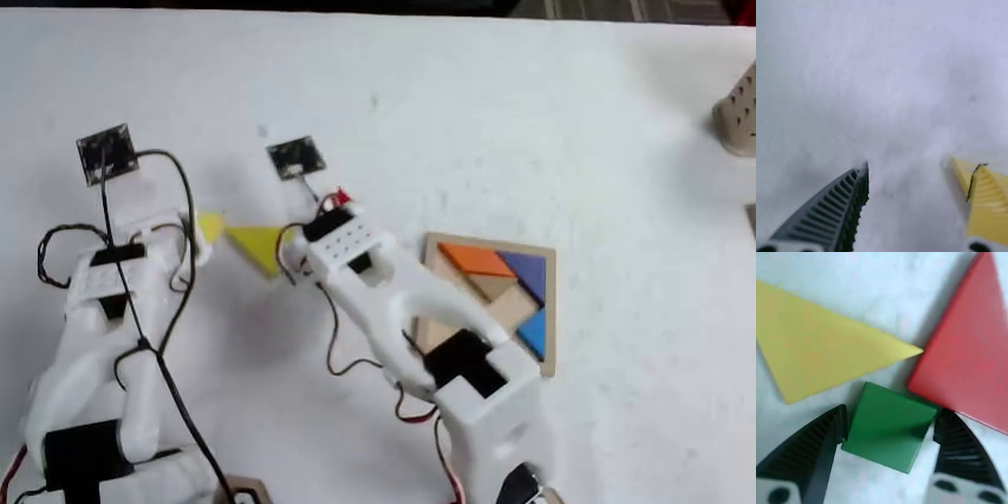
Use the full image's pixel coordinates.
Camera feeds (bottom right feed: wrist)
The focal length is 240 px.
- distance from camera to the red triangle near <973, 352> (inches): 4.5
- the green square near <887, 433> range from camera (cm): 11.8
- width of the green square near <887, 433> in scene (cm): 3.5
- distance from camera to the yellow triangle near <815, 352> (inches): 4.8
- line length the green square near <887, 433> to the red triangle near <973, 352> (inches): 2.2
